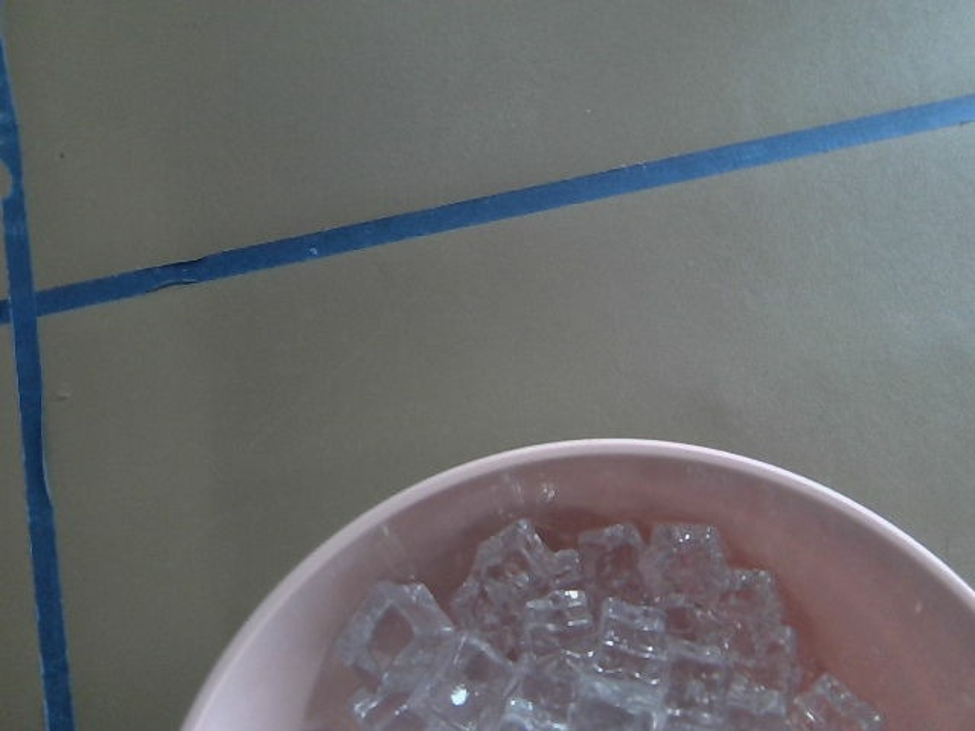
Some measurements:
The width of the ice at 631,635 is 1.9 centimetres.
